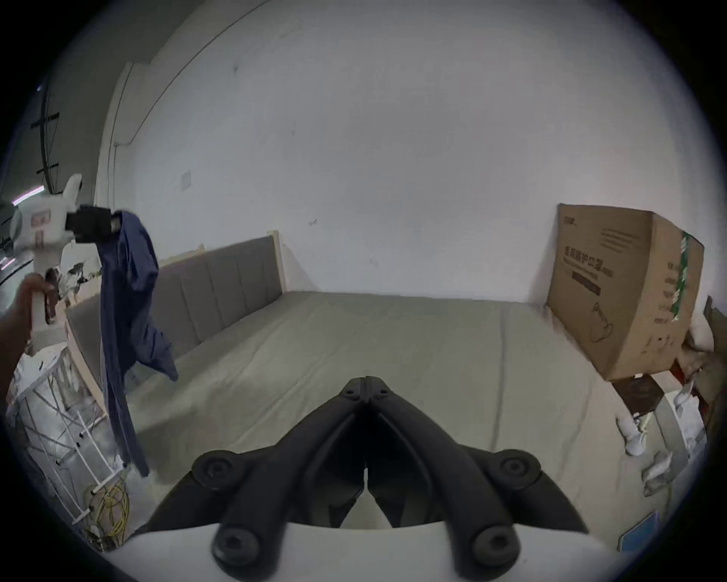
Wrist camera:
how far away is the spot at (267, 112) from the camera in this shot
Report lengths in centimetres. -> 93.4 centimeters
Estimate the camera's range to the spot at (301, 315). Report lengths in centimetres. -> 94.1 centimeters
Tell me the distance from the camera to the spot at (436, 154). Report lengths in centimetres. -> 80.1 centimeters
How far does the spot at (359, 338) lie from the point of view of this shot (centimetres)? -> 73.8 centimeters
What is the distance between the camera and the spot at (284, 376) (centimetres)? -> 55.9 centimeters
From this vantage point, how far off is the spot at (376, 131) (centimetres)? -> 83.9 centimeters
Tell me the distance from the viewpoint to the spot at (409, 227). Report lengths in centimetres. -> 96.4 centimeters
